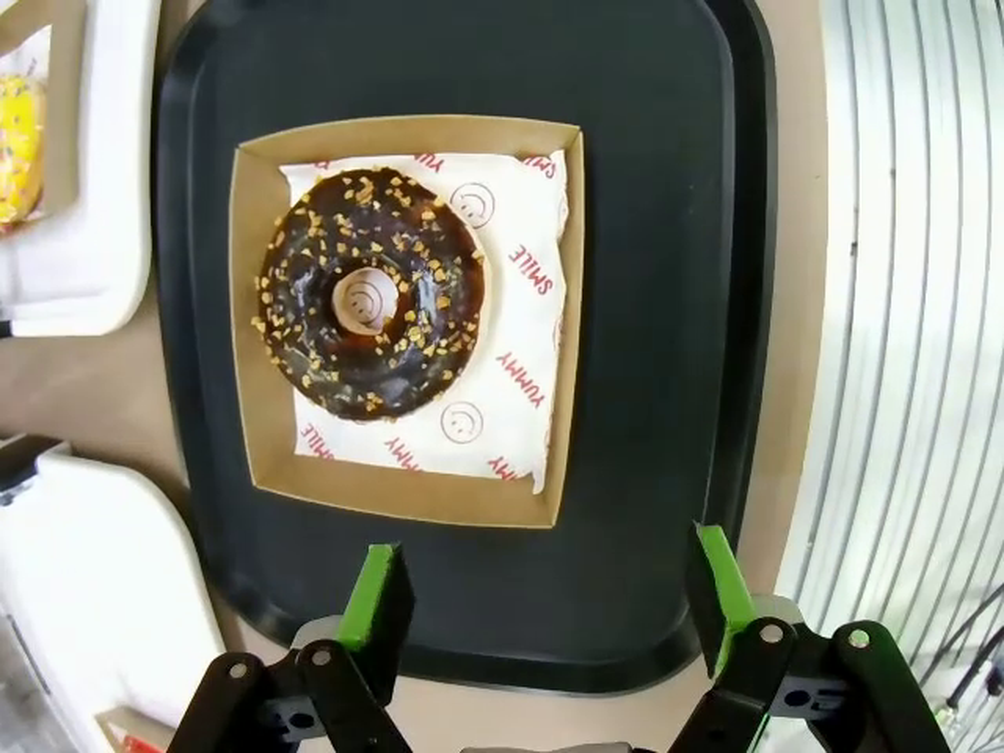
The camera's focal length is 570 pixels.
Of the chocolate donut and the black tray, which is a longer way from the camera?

the black tray

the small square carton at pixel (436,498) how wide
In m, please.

0.140 m

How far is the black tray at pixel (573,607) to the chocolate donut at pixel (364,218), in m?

0.194 m

